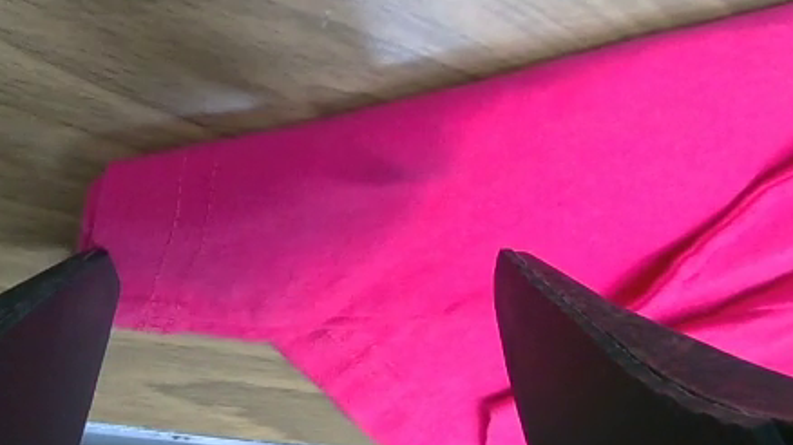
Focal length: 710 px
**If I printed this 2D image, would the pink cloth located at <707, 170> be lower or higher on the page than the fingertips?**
higher

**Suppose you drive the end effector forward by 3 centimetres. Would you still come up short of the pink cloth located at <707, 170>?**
yes

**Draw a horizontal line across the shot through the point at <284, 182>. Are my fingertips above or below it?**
below

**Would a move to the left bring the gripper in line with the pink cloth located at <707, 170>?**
no

